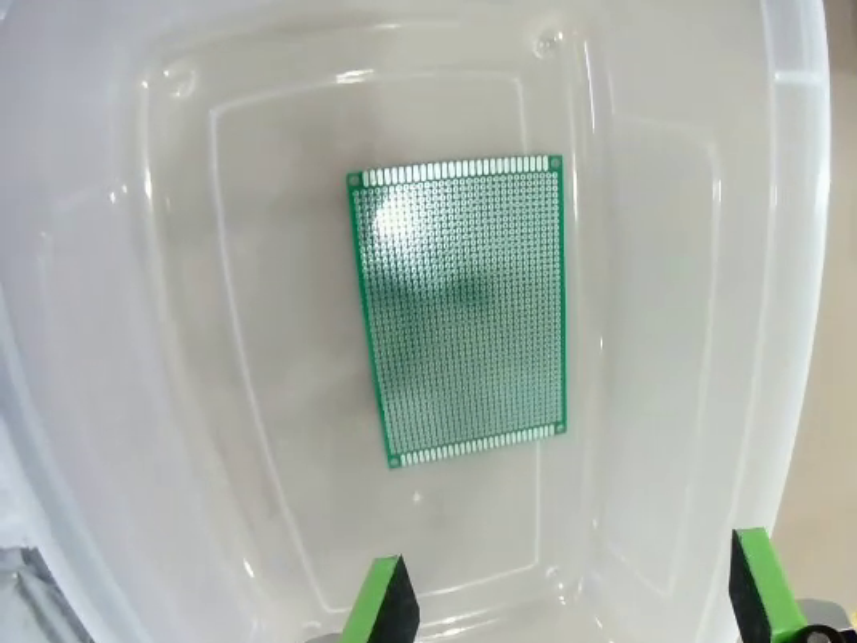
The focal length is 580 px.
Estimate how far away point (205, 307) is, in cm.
19.4
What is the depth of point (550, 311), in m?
0.239
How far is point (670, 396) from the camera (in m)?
0.219
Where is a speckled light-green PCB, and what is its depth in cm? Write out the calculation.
Location: (458, 307)
Endpoints: (364, 320), (566, 298)
Size in the image = sqrt((566 - 364)^2 + (320 - 298)^2) = 203 px
Physical size: about 8.3 cm
Depth = focal length * physical size / size in the image = 580 * 8.3 / 203 = 23.7 cm
